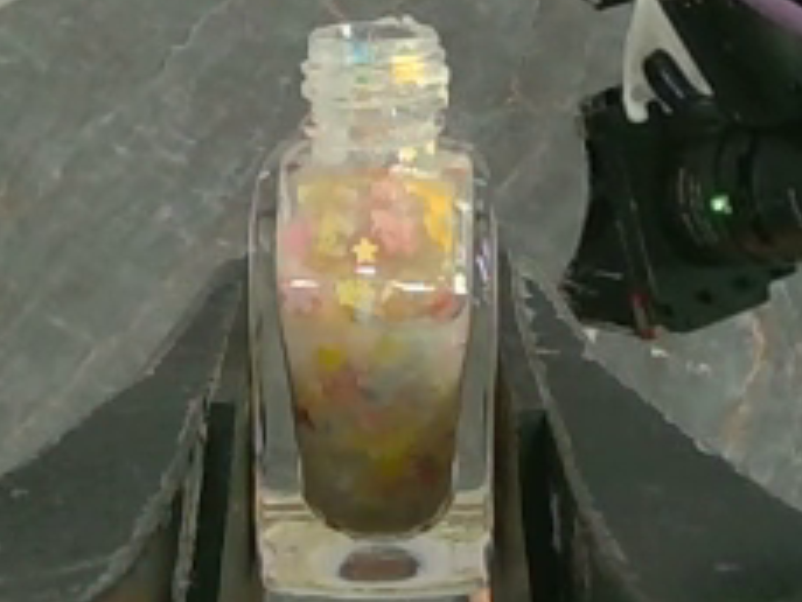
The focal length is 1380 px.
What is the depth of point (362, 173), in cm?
11.5
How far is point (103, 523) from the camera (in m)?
0.084
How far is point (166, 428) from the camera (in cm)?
10.3
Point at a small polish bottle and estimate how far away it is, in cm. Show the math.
Position in the image: (369, 218)
Endpoints: (372, 22), (372, 593)
Apparent size = 593 - 22 = 571 px
Real size: about 4.9 cm
Distance from the camera = focal length * real size / apparent size = 1380 * 4.9 / 571 = 11.8 cm
